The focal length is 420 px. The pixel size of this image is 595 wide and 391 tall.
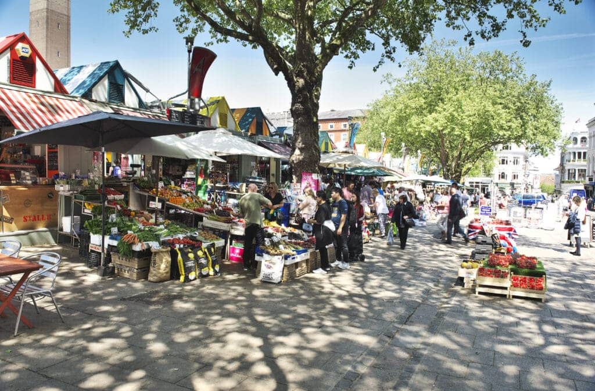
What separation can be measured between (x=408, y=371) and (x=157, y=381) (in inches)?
104

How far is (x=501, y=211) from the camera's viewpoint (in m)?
16.9

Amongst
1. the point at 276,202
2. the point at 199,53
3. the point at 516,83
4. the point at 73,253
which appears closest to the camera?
the point at 73,253

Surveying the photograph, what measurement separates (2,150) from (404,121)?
29419 mm

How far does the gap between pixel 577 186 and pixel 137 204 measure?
80225mm

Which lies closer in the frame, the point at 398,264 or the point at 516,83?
the point at 398,264

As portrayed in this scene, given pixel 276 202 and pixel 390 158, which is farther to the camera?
pixel 390 158

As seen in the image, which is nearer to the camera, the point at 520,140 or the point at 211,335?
the point at 211,335

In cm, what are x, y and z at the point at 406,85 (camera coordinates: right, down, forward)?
(927, -939, 3541)

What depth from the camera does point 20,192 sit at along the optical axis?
32.4 ft

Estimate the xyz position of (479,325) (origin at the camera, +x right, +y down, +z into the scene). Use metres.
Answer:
(2.67, 1.91, 6.10)

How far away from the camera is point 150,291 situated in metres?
7.10

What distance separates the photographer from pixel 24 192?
994 cm

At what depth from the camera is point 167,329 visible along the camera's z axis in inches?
216

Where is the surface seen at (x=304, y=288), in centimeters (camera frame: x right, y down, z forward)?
(13, 174, 781)

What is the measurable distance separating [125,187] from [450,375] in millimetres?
10144

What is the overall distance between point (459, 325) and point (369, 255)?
5358 millimetres

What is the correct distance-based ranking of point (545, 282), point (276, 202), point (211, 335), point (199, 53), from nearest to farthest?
point (211, 335), point (545, 282), point (276, 202), point (199, 53)

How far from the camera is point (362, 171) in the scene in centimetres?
2089

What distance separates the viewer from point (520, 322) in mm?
6262

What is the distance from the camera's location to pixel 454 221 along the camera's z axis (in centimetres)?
1388

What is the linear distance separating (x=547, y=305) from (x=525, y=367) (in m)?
3.03

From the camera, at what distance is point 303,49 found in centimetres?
1245
